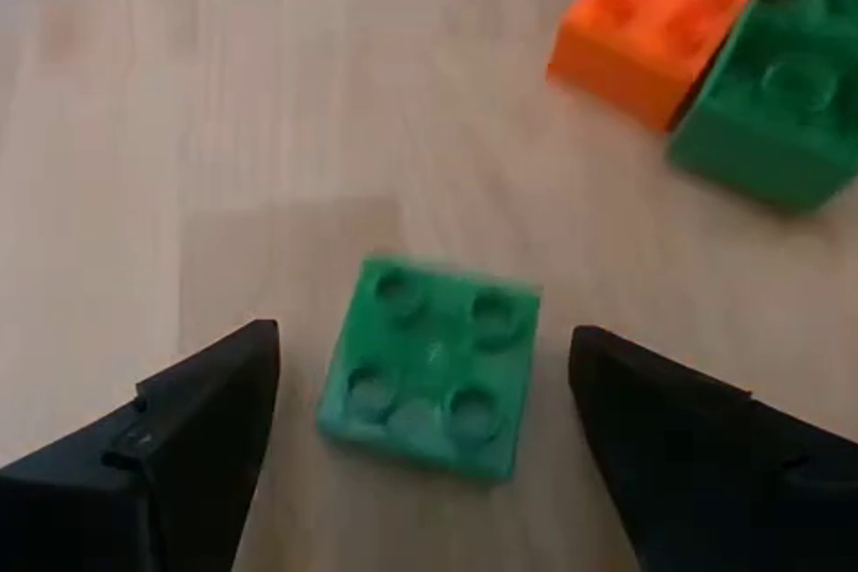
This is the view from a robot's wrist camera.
- If the image's left-right axis were kept as is, which side of the small green block at pixel (430, 369) would the orange block at pixel (670, 9) be on: left or right?
- Right.
- Sweeping your eyes across this photo in one direction, from which side, right or left, should you start so that the small green block at pixel (430, 369) is seen before the orange block at pixel (670, 9)?
- Left.
